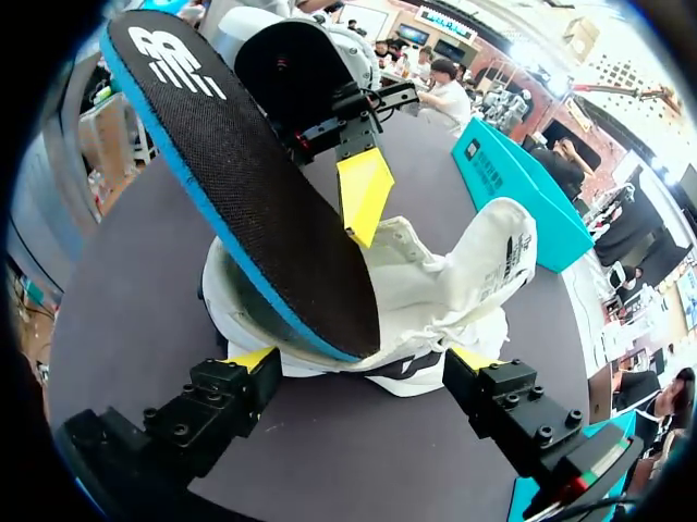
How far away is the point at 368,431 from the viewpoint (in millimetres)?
168

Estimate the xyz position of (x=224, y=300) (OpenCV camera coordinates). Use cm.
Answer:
(-6.8, 1.6, 9.6)

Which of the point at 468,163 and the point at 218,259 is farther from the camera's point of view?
the point at 468,163

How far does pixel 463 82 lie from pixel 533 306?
478.0 centimetres

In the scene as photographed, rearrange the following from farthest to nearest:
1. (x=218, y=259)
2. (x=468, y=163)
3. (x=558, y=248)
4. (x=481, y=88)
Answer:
1. (x=481, y=88)
2. (x=468, y=163)
3. (x=558, y=248)
4. (x=218, y=259)

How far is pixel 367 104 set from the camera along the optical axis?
0.115 metres

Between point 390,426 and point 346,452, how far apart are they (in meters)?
0.048

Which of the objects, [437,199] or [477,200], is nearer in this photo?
[437,199]

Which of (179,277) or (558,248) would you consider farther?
(558,248)

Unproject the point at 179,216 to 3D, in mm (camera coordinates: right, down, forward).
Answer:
(-234, -64, 215)

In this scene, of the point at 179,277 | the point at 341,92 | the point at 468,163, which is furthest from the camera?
the point at 468,163

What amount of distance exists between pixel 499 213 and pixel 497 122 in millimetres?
5043

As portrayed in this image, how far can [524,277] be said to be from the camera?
95mm

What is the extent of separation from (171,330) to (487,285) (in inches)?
10.53

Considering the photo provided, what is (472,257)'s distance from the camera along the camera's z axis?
0.478 ft

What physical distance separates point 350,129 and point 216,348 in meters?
0.201

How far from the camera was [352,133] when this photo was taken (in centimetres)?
11.1

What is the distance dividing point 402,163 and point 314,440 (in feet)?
1.562

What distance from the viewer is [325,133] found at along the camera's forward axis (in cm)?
12.9

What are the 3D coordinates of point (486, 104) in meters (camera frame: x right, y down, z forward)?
(2.515, -3.364, 3.341)

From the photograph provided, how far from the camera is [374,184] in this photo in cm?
9.7

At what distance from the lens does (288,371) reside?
0.168 meters

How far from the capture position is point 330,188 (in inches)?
12.59
